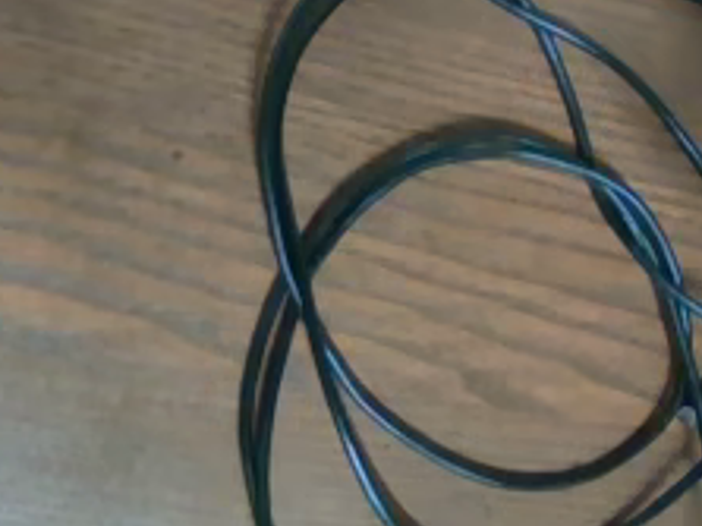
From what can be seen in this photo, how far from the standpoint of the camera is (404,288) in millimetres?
367

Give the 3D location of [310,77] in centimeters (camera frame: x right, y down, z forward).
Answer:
(-1.6, -6.5, 36.1)

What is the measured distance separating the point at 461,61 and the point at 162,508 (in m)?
0.191

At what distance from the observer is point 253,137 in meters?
0.352

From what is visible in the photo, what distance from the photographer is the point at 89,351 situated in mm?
325

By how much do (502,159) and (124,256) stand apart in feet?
0.452

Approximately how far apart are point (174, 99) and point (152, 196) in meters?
0.034

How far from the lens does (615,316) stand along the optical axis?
15.56 inches

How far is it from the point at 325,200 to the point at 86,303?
0.091 metres

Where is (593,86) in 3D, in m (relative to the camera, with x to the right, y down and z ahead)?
(0.089, -0.066, 0.401)

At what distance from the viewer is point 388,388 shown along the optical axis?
361 mm

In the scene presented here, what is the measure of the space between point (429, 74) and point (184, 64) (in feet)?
0.296

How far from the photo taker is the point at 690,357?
396mm

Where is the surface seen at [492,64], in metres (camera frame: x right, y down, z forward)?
(0.050, -0.072, 0.387)

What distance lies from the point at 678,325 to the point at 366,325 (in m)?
0.120

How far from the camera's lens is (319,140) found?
0.361m

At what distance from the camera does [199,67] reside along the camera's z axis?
348 mm

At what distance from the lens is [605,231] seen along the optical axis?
397mm
